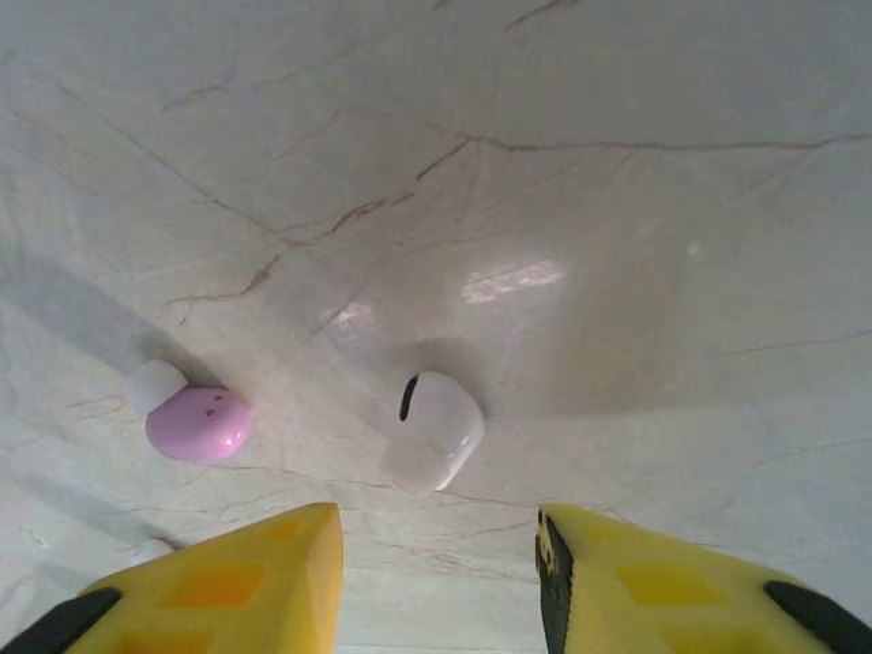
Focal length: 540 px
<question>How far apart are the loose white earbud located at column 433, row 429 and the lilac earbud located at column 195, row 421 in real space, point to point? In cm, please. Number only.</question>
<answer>4.9</answer>
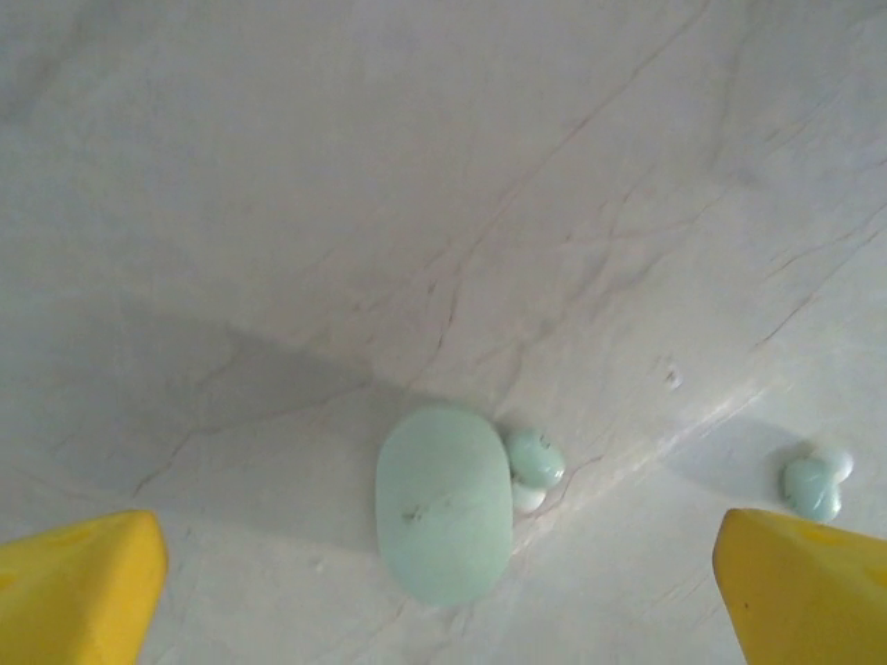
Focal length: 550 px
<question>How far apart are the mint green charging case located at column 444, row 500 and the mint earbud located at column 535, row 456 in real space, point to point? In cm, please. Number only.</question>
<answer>3.6</answer>
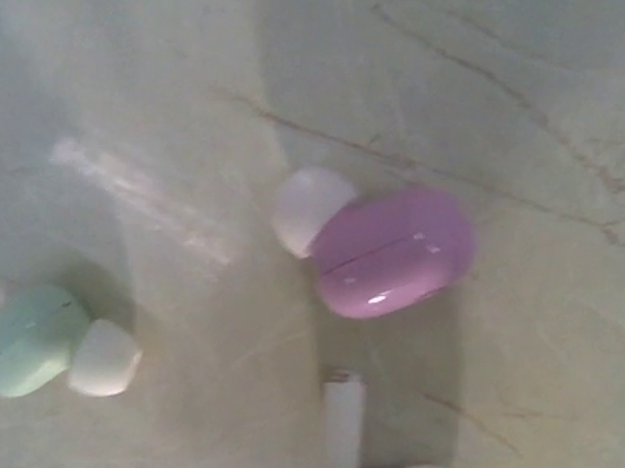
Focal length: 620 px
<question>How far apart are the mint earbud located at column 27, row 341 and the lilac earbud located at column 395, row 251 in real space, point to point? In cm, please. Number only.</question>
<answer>5.9</answer>
